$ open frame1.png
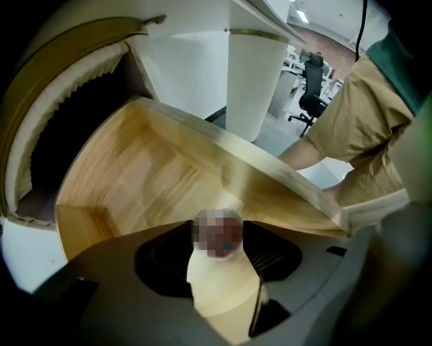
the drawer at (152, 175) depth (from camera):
15 centimetres
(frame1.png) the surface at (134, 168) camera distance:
15 centimetres
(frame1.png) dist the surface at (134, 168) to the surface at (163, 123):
11 centimetres
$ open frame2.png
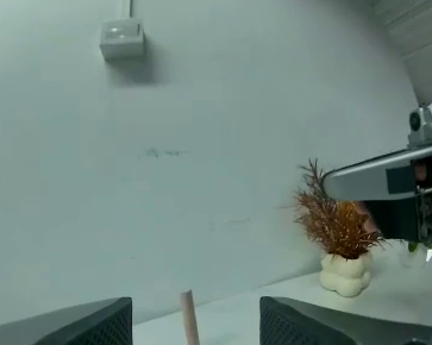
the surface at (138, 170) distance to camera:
31 centimetres
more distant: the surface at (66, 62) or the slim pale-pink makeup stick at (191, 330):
the surface at (66, 62)
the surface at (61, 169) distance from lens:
27 centimetres
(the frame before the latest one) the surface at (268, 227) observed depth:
7 centimetres
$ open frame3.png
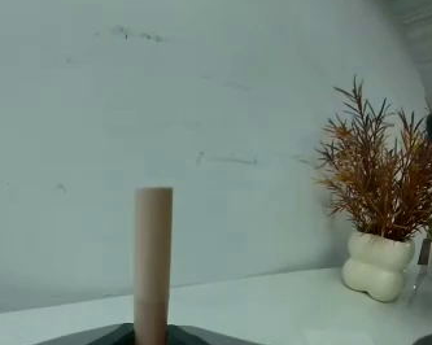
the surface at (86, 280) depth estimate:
16 centimetres
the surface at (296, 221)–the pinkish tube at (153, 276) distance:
29 centimetres
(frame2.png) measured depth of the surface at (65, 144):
28 centimetres
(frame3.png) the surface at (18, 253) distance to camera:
12 centimetres
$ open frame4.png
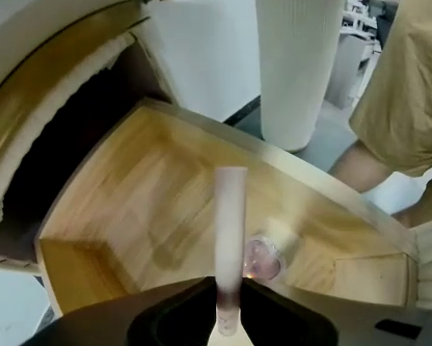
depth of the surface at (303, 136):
72 centimetres
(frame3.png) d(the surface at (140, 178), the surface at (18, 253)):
16 centimetres
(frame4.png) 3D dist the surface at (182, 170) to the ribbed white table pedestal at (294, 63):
52 centimetres
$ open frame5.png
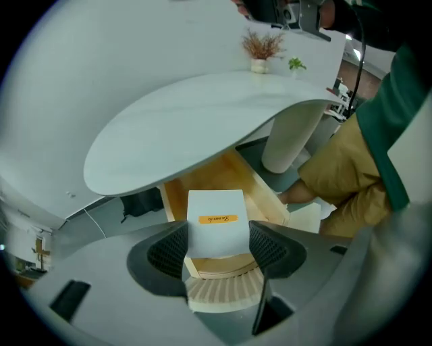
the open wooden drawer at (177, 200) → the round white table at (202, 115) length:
23 centimetres
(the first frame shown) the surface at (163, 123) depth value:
9 centimetres
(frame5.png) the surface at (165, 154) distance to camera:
11 centimetres
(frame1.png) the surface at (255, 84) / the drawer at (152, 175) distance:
56 centimetres
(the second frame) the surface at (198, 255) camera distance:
32 centimetres
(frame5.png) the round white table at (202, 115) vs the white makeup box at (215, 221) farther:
the round white table
